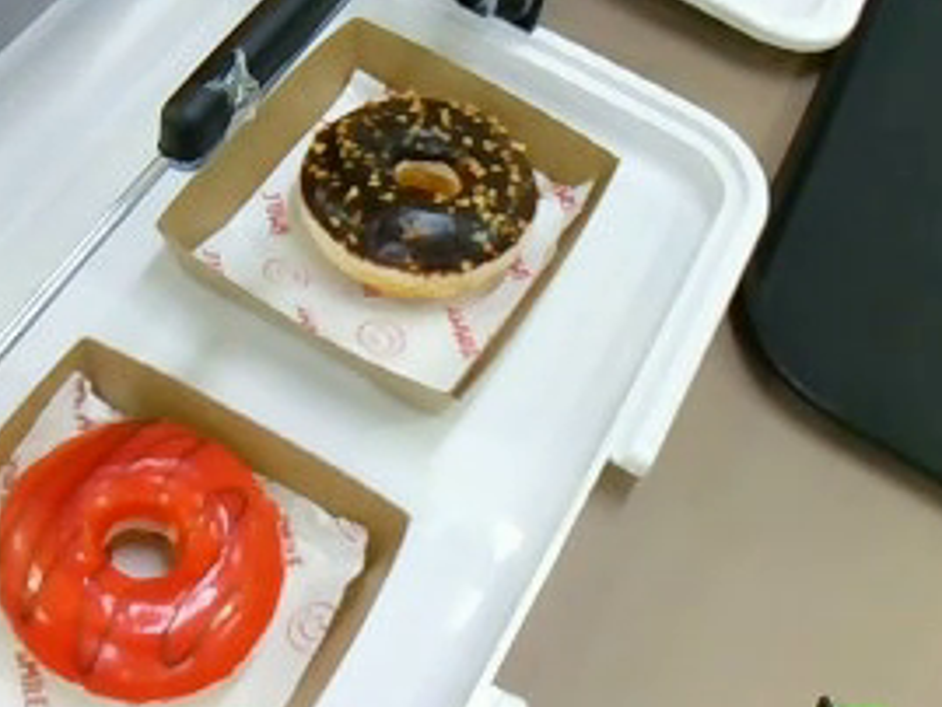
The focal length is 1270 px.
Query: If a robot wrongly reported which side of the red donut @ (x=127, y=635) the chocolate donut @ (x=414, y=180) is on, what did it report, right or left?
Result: left
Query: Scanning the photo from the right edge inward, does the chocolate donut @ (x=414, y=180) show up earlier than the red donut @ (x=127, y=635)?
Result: yes
